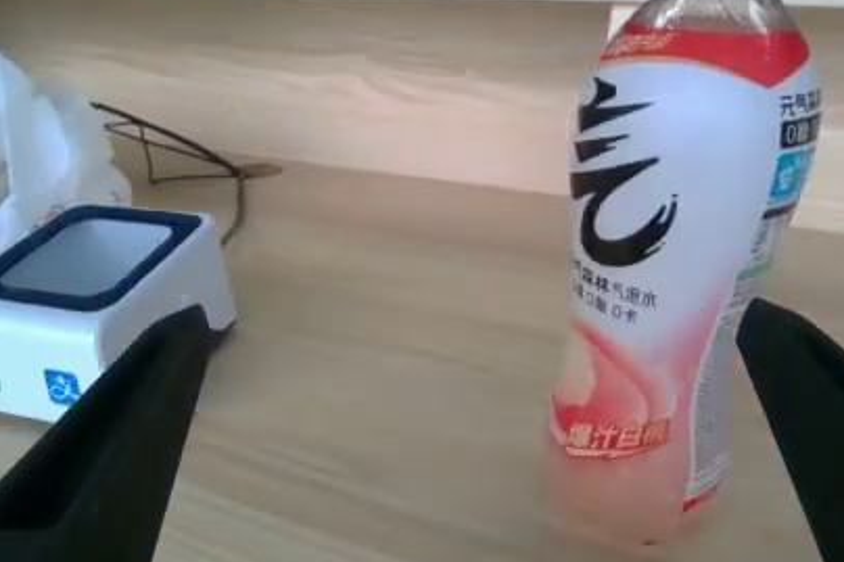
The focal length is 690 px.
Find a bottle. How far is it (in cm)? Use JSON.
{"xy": [698, 115], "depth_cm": 17.1}
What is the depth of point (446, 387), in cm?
35.2
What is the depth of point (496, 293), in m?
0.436
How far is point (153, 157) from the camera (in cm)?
70.0
